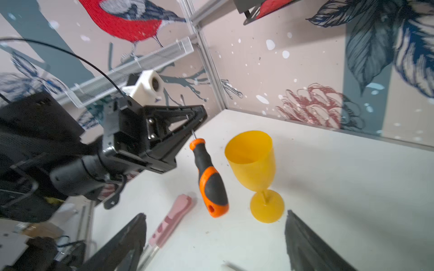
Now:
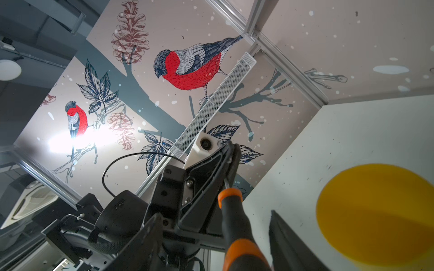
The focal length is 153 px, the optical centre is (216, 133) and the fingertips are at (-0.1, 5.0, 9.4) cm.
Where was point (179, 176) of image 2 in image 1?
[136, 111]
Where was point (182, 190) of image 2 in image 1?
[143, 124]
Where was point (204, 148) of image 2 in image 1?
[154, 88]
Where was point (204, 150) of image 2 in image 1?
[153, 91]
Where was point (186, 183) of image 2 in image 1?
[148, 120]
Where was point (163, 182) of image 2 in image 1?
[125, 112]
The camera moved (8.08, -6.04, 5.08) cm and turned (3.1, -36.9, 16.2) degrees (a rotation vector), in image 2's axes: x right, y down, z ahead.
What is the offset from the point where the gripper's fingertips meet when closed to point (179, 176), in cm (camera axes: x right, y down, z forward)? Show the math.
Same point in image 1: (136, 111)
Lens distortion: small
Without the rotation = (136, 111) rotated by (-3.1, 36.9, -16.2) degrees = (239, 129)
Parallax in x = 239 − 179 = 60 px
Pixels from centre = 239 − 216 = 23 px
Depth = (focal length × move right − pixels from centre × move ahead) ÷ parallax = (153 × 8.08 − 23 × 5.08) ÷ 60 = (1236.24 − 116.84) ÷ 60 = 1119.4 ÷ 60 = 18.7 cm
Right of the camera ≈ -4.6 cm
Down from the camera ≈ 5.0 cm
From the fingertips = (right, down, depth) − fingertips = (-4.6, 5.0, 18.7) − (-0.1, 5.0, 9.4) = (-4.5, 0.0, 9.3) cm
Is that point where the fingertips would close? no
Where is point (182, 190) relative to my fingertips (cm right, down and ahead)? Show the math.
Same point in image 1: (143, 124)
Lens distortion: small
Without the rotation = (143, 124) rotated by (-3.1, 36.9, -16.2) degrees = (247, 138)
Parallax in x = 247 − 182 = 65 px
Pixels from centre = 247 − 216 = 31 px
Depth = (focal length × move right − pixels from centre × move ahead) ÷ parallax = (153 × 8.08 − 31 × 5.08) ÷ 65 = (1236.24 − 157.48) ÷ 65 = 1078.76 ÷ 65 = 16.6 cm
Right of the camera ≈ -3.7 cm
Down from the camera ≈ 5.8 cm
From the fingertips = (right, down, depth) − fingertips = (-3.7, 5.8, 16.6) − (-0.1, 5.0, 9.4) = (-3.6, 0.8, 7.2) cm
Is that point where the fingertips would close? no
